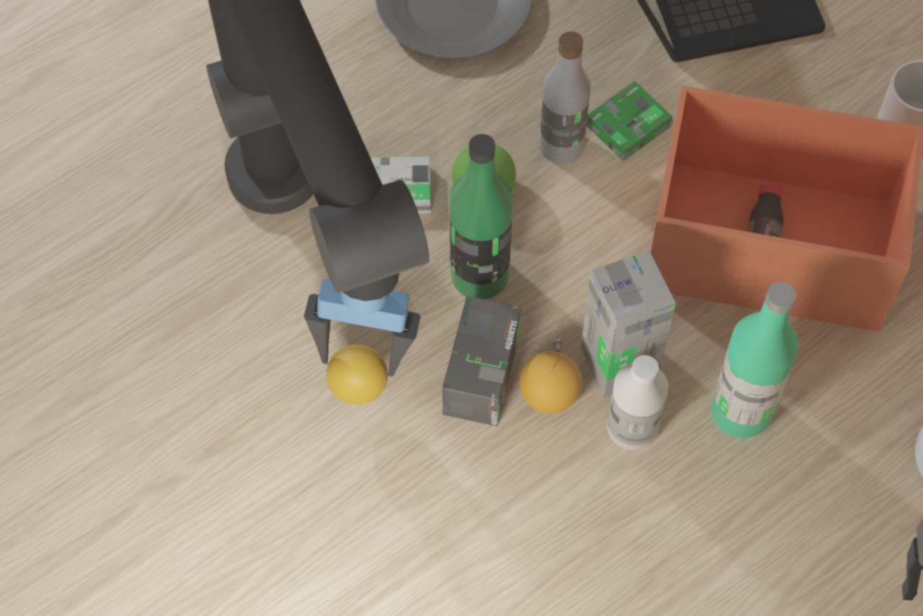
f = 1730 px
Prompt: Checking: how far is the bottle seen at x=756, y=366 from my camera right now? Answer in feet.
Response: 6.4 ft.

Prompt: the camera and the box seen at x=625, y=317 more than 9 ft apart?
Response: No.

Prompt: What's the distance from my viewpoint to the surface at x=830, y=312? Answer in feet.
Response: 7.1 ft.

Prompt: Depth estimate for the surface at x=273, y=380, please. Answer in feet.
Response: 7.0 ft.

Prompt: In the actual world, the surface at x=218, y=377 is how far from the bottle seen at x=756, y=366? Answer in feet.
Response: 2.2 ft.

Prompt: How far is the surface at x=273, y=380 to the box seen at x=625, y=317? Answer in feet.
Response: 1.5 ft.

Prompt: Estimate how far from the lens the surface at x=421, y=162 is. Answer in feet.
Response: 7.4 ft.

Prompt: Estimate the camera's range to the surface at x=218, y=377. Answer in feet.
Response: 7.0 ft.

